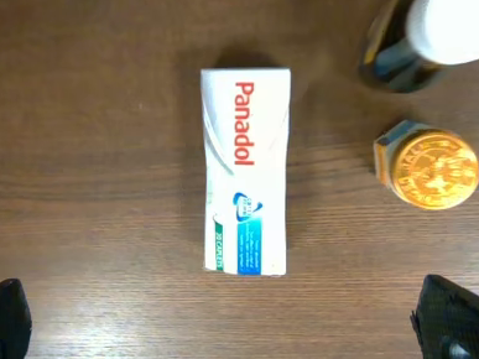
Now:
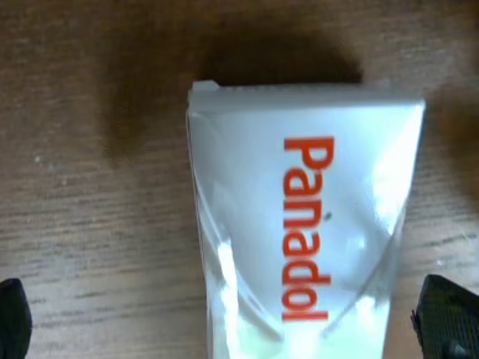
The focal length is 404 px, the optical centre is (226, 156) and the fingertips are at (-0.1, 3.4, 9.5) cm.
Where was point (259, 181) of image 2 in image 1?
[225, 99]
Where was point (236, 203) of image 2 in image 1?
[215, 108]
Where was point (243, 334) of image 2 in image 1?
[218, 172]
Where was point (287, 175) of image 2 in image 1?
[236, 97]
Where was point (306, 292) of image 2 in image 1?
[244, 150]
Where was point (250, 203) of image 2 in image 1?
[221, 108]
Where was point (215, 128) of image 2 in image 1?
[212, 78]
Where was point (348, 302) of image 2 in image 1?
[265, 159]
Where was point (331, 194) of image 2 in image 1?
[253, 105]
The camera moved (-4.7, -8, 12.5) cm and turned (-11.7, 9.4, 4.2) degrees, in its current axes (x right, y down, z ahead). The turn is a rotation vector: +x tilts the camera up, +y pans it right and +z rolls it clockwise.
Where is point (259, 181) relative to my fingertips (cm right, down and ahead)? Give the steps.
Match in image 1: (225, 99)
Lens distortion: small
Corrected for the turn = (225, 99) rotated by (11.7, -9.4, -4.2) degrees = (148, 12)
Shift in y = 12 - 181 = -169 px
Pixels from centre = 12 - 156 = -144 px
Depth = (focal length * move down - pixels from centre * move ahead) / shift = (404 * (-8) - (-144) * 12.5) / (-169) = (-3232 - (-1800)) / (-169) = -1432 / (-169) = 8.5 cm
Right of the camera = (x - centre x) * depth / focal length = (259 - 226) * 8.5 / 404 = 0.7 cm
Down from the camera = (y - centre y) * depth / focal length = (181 - 156) * 8.5 / 404 = 0.5 cm
From the fingertips = (right, down, depth) - fingertips = (0.7, 0.5, 8.5) - (-0.1, 3.4, 9.5) = (0.8, -2.9, -1.0) cm
Between the fingers? no
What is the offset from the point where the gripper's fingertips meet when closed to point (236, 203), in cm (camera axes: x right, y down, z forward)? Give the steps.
Match in image 1: (215, 108)
Lens distortion: small
Corrected for the turn = (215, 108) rotated by (11.7, -9.4, -4.2) degrees = (139, 23)
Shift in y = 23 - 203 = -180 px
Pixels from centre = 23 - 156 = -133 px
Depth = (focal length * move down - pixels from centre * move ahead) / shift = (404 * (-8) - (-133) * 12.5) / (-180) = (-3232 - (-1662.5)) / (-180) = -1569.5 / (-180) = 8.7 cm
Right of the camera = (x - centre x) * depth / focal length = (236 - 226) * 8.7 / 404 = 0.2 cm
Down from the camera = (y - centre y) * depth / focal length = (203 - 156) * 8.7 / 404 = 1.0 cm
From the fingertips = (right, down, depth) - fingertips = (0.2, 1.0, 8.7) - (-0.1, 3.4, 9.5) = (0.3, -2.4, -0.8) cm
Between the fingers? no
